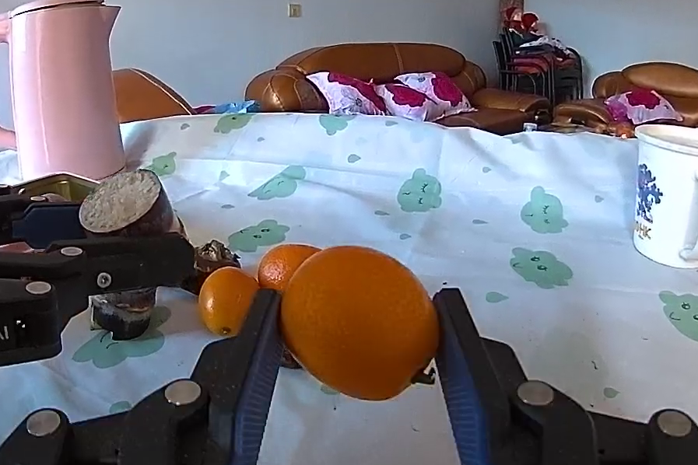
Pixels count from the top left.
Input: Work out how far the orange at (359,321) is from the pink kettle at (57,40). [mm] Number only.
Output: 507
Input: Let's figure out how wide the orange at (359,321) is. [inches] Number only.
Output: 1.4
